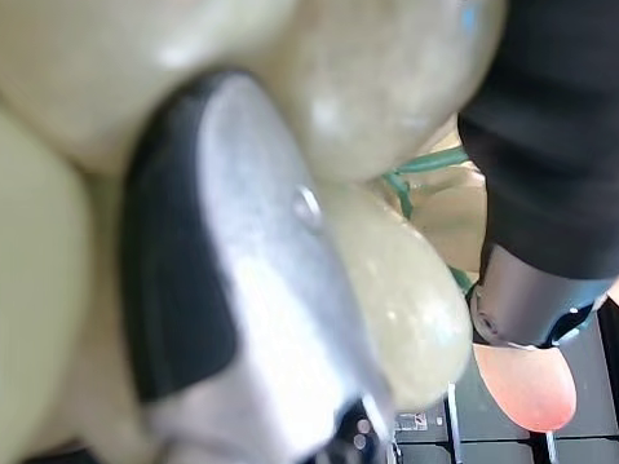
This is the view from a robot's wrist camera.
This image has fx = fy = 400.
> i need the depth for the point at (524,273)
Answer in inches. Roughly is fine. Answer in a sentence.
From the lens, the point at (524,273) is about 3 inches away.
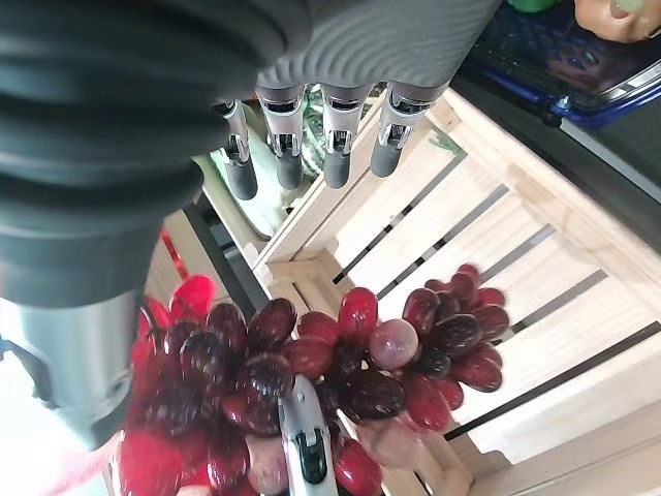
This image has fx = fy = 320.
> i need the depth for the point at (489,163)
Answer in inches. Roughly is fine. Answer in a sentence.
From the lens, the point at (489,163) is about 16 inches away.
